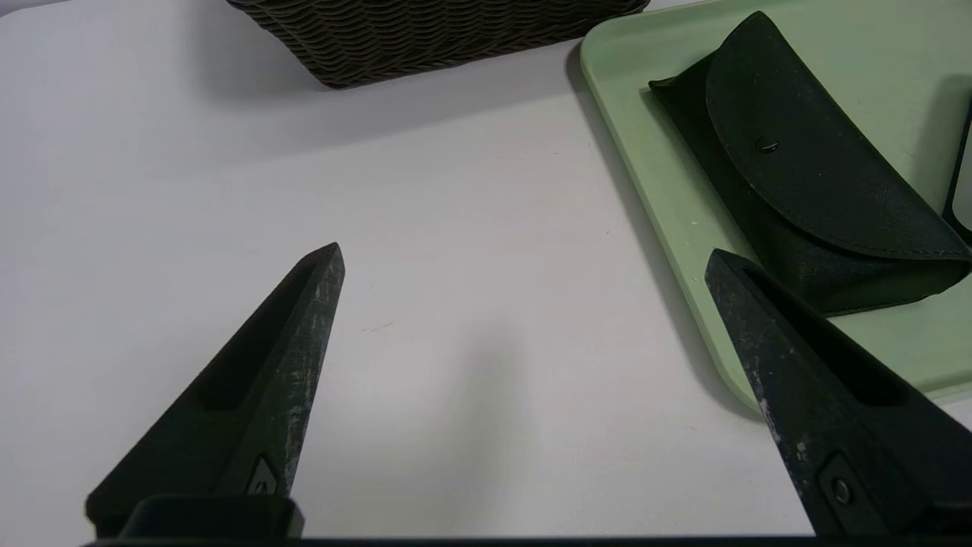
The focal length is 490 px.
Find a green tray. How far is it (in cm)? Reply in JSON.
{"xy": [885, 48], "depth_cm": 31.1}
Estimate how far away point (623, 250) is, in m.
0.26
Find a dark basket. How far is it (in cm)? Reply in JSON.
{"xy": [359, 40], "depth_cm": 28.4}
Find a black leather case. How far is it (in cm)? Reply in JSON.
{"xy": [848, 236], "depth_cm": 21.5}
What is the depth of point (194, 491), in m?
0.06
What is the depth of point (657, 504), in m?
0.20
